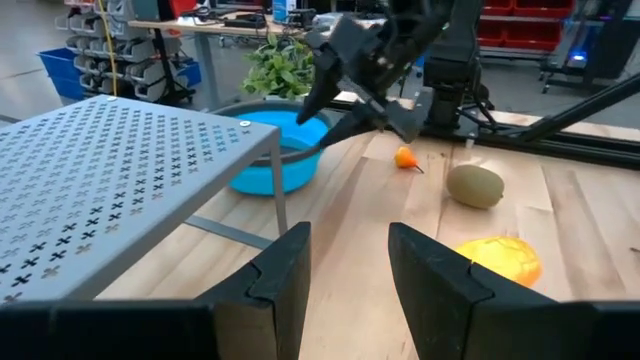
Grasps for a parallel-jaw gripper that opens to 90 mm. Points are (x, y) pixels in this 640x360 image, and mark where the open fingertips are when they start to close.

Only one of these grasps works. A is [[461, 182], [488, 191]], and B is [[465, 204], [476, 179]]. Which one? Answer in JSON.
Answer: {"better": "B", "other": "too_narrow"}

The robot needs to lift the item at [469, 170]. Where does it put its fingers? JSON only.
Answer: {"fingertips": [[443, 177], [508, 197]]}

